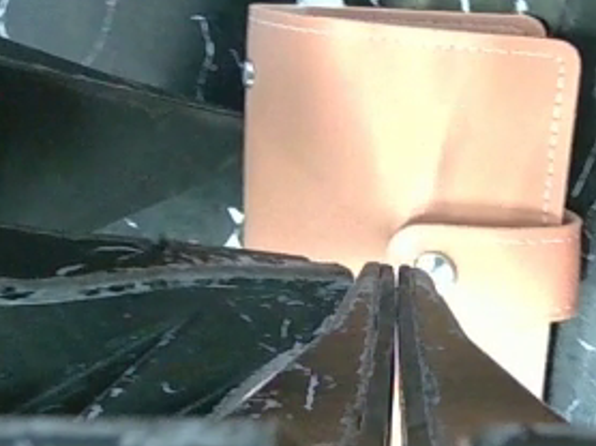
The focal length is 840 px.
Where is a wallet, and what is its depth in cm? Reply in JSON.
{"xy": [406, 129], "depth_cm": 18.1}
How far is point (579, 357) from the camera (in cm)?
19.9
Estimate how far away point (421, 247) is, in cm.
18.2
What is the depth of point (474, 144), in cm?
17.8
